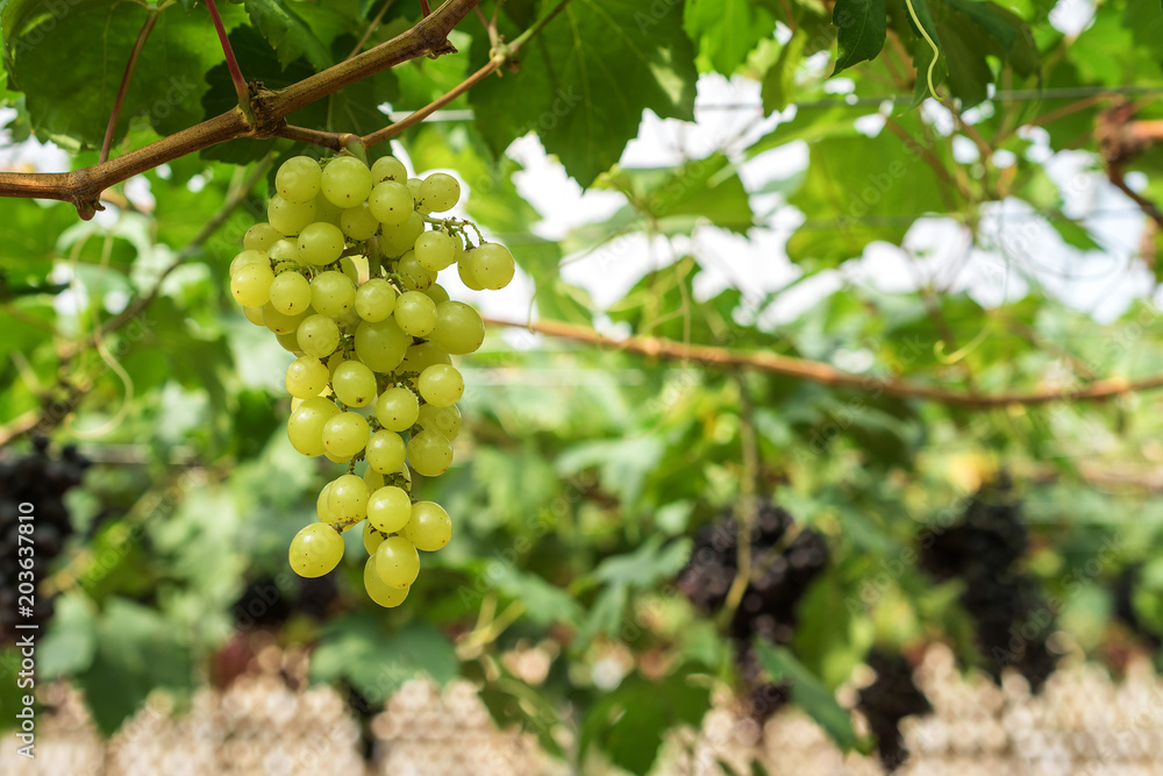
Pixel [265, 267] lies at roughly 47.9 centimeters from the camera.
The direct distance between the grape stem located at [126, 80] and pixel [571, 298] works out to 62.1 centimeters.
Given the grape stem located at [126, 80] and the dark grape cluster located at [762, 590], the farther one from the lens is the dark grape cluster.
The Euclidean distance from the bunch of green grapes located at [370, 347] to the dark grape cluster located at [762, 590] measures 70.0 centimeters.
